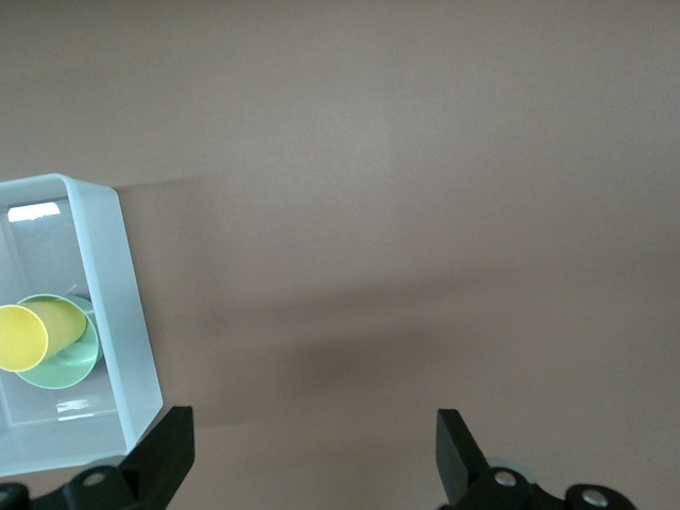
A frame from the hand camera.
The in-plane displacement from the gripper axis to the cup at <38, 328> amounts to 335 millimeters to the left and 42 millimeters down.
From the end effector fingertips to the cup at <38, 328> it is 448 millimeters.
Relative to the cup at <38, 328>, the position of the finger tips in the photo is lower.
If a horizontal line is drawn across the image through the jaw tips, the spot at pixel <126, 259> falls above it.
